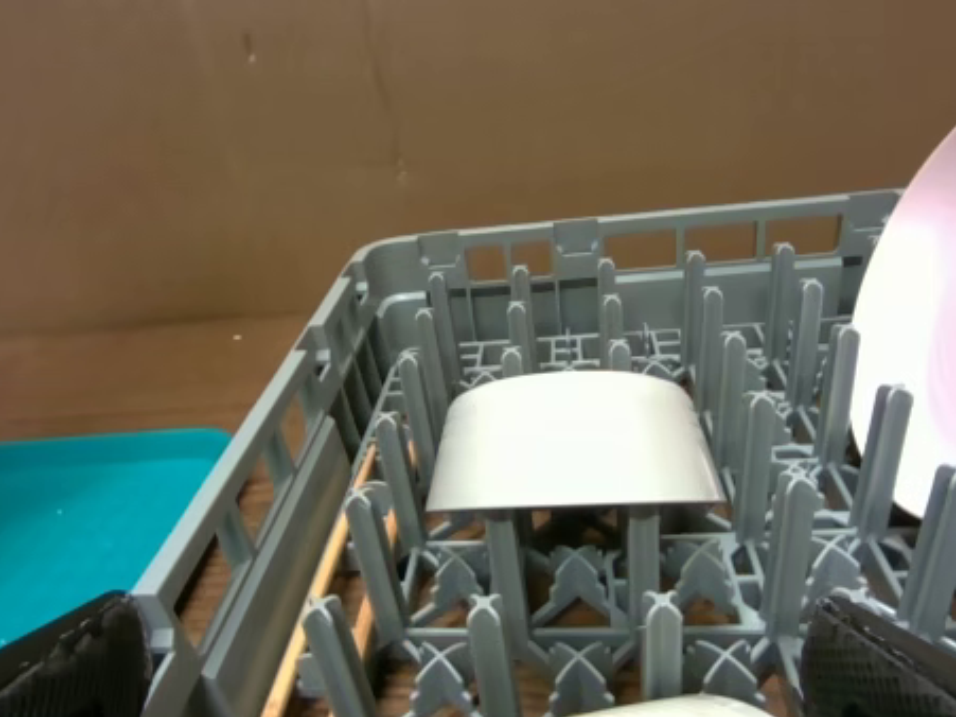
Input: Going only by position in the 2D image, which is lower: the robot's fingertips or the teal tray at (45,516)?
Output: The robot's fingertips.
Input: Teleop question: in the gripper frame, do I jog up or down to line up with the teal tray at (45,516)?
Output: Down.
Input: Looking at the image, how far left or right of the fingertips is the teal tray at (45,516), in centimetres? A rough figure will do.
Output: Left: 27 cm.
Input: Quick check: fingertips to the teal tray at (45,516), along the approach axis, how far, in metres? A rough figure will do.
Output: 0.28 m.
